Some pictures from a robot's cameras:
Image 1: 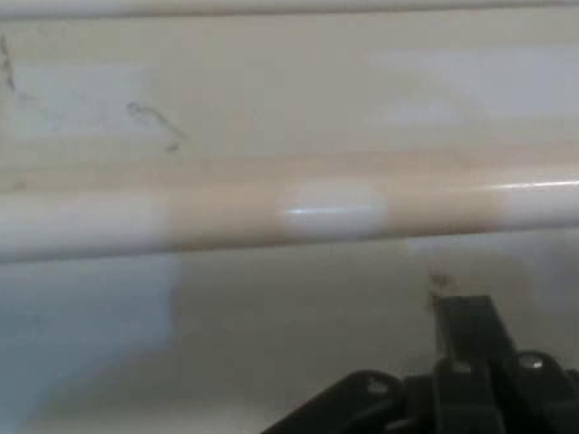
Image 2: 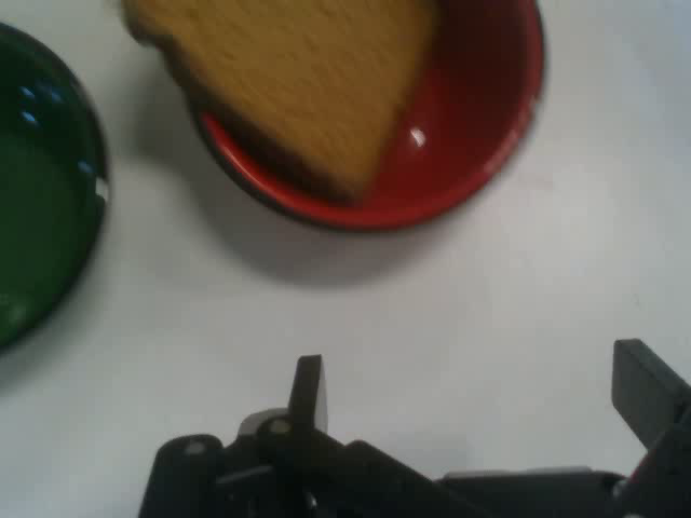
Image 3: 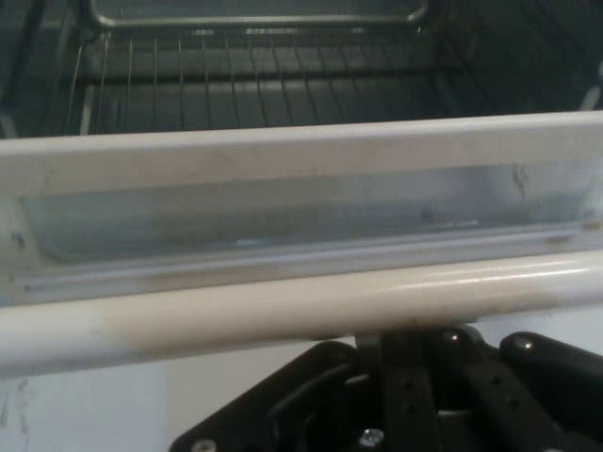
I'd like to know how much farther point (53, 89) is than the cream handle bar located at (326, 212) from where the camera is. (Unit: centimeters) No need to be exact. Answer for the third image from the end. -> 16 centimeters
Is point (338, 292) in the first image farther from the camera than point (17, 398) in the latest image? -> no
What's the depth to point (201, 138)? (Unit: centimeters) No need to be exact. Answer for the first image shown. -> 31 centimeters
